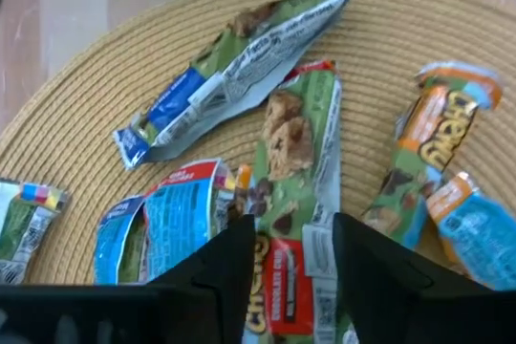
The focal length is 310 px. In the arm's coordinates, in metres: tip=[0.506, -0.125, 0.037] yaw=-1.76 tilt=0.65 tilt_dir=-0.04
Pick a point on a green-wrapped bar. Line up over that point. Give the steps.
Green-wrapped bar: at (294, 182)
Spot straight below the gripper: (297, 231)
Gap right in the picture ≈ 0.000 m
Gap up in the picture ≈ 0.020 m
Picture right, in the arm's axes = (cos(yaw), sin(yaw)) = (cos(-1.76), sin(-1.76)) = (-0.188, -0.982)
Picture up, in the arm's axes = (-sin(yaw), cos(yaw)) = (0.982, -0.188)
Move = gap right · picture right + gap up · picture up = 0.000 · (-0.188, -0.982) + 0.020 · (0.982, -0.188) = (0.020, -0.004) m
Goal = tip + move = (0.506, -0.125) + (0.020, -0.004) = (0.526, -0.129) m
Length of the move = √(0.020² + (-0.004)²) = 0.02040 m
Already lined up (within 0.02 m)? 0.02040 ≥ 0.02, so no
